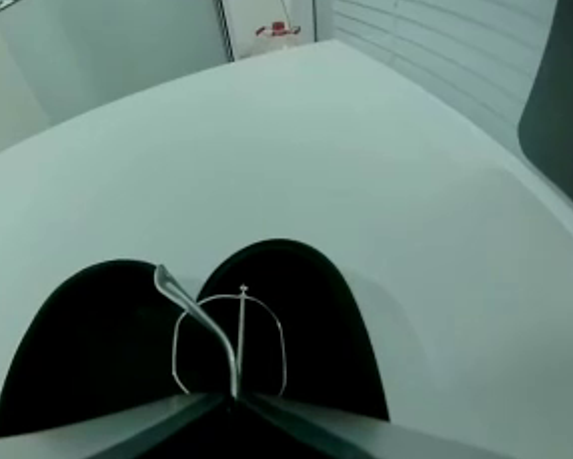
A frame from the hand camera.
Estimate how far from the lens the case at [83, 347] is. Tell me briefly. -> It's 120 mm away.
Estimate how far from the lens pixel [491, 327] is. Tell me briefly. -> It's 125 mm away.
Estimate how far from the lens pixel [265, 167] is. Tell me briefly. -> It's 207 mm away.
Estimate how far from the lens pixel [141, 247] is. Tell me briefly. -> It's 168 mm away.
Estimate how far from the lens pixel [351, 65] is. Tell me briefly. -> It's 307 mm away.
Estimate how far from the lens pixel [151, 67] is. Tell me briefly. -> It's 1084 mm away.
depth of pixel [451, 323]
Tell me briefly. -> The camera is 128 mm from pixel [451, 323].
